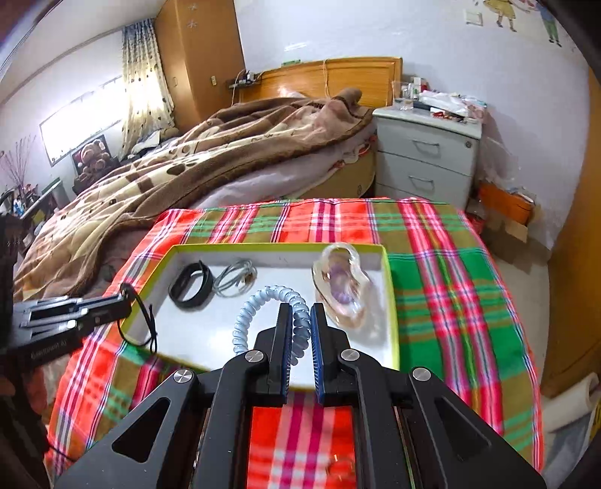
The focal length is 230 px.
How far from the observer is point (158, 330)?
0.737 feet

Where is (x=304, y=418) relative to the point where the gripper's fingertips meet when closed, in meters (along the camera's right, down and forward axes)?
(0.004, 0.095, 0.021)

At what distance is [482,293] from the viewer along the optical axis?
0.198 m

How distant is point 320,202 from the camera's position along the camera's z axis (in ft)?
1.185

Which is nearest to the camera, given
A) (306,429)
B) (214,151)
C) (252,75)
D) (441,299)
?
(306,429)

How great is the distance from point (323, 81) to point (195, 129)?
81.5cm

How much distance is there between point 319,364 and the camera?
7.5 centimetres

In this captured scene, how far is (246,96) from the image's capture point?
5.354ft

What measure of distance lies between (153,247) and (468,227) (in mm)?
511

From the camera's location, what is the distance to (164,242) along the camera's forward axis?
34.6 centimetres

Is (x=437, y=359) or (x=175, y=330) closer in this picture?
(x=437, y=359)

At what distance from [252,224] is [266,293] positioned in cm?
22.8

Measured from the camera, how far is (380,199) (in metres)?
0.360

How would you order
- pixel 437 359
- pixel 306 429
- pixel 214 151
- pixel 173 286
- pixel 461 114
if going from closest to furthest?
1. pixel 306 429
2. pixel 437 359
3. pixel 173 286
4. pixel 461 114
5. pixel 214 151

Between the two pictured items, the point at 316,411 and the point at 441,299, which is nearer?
the point at 316,411

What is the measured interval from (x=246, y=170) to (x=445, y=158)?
644mm

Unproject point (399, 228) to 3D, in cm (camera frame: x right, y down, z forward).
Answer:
(13.9, -3.3, 29.9)

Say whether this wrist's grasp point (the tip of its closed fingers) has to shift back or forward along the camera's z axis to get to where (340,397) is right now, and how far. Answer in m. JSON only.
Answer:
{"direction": "back", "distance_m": 0.065}

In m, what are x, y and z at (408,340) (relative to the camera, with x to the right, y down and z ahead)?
(0.101, 0.081, 0.186)

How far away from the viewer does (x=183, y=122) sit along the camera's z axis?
181.9 cm

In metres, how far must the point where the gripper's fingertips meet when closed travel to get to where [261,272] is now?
0.152

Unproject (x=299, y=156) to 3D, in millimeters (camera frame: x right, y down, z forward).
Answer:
(1, -271, 614)

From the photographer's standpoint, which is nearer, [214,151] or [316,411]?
[316,411]

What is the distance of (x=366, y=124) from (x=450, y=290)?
725 mm

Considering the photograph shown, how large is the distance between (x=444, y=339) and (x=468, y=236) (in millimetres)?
177

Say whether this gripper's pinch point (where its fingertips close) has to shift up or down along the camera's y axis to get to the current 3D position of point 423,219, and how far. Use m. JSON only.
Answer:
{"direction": "up", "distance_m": 0.087}

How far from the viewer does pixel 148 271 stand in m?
0.307
